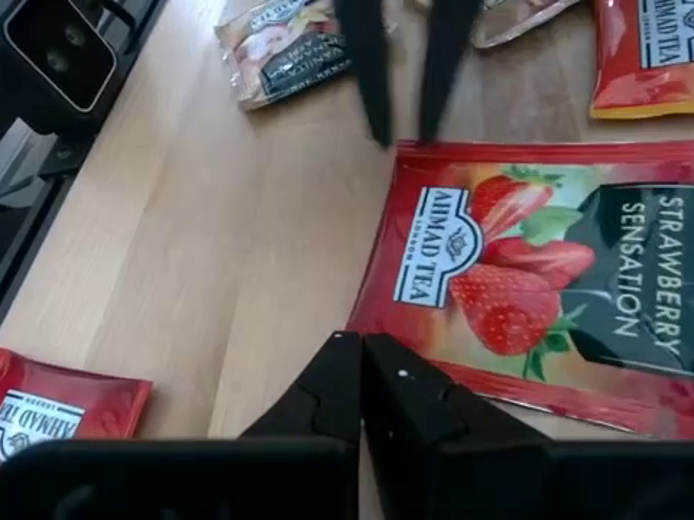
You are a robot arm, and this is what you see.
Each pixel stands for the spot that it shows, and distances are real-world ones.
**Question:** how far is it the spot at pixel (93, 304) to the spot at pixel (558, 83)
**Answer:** about 14.7 centimeters

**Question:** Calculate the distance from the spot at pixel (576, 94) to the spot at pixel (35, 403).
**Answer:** about 16.3 centimeters

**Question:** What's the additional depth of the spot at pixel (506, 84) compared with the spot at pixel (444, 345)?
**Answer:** about 3.5 centimeters

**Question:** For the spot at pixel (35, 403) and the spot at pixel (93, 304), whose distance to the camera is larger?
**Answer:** the spot at pixel (93, 304)

